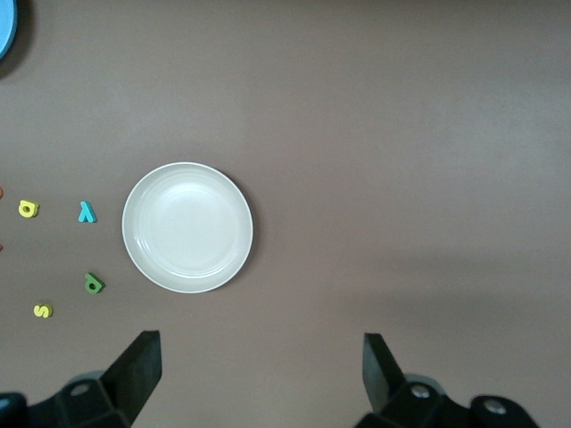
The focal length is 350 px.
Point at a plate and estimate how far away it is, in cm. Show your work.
Location: (187, 218)
Edges: (122, 227), (252, 227)
Apparent span = 252 - 122 = 130 px
Real span ≈ 19.8 cm
Depth = focal length * real span / apparent span = 350 * 19.8 / 130 = 53.3 cm
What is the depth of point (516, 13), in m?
0.482
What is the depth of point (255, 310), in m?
0.549
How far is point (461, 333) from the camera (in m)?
0.537
